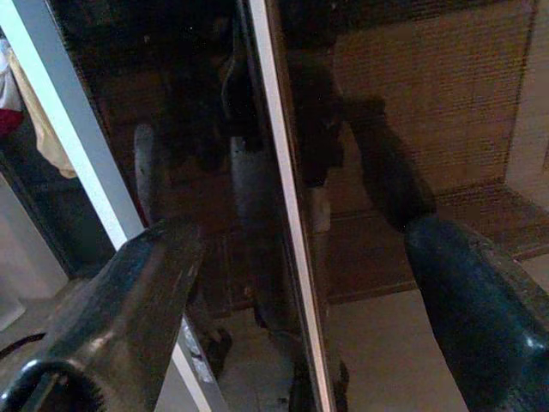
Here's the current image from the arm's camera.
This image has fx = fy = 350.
The camera sees the surface at (x=451, y=103) at a depth of 3.5 inches.
From the lens, the surface at (x=396, y=149) is about 3.8 inches away.
The surface at (x=203, y=190) appears at a camera distance of 4.0 inches.
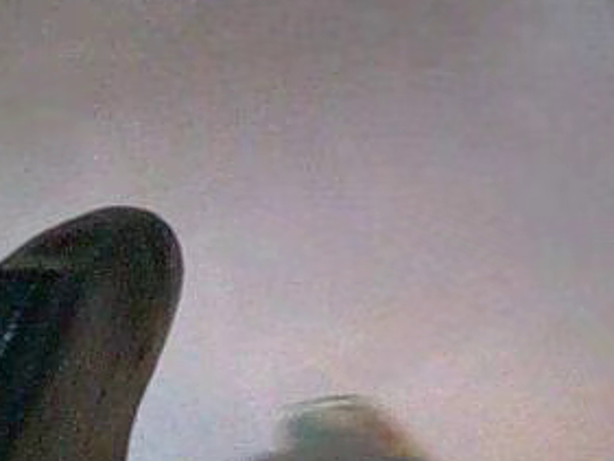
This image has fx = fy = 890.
The camera sees the surface at (x=162, y=298) at a depth of 3.9 inches.
From the lens, the surface at (x=593, y=365) is about 21.0 inches away.
The surface at (x=597, y=75) appears at a camera distance of 22.6 inches.
